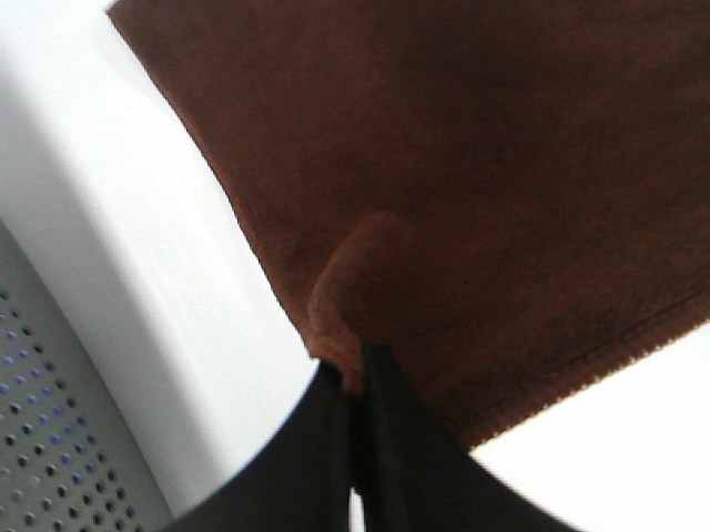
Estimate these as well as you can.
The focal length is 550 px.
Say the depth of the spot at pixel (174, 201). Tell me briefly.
In this image, the depth of the spot at pixel (174, 201) is roughly 29.1 centimetres.
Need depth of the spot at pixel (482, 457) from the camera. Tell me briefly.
In camera coordinates, the spot at pixel (482, 457) has a depth of 28.6 centimetres.
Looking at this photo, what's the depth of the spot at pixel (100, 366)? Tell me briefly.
Along the camera's viewing axis, the spot at pixel (100, 366) is 30.2 centimetres out.
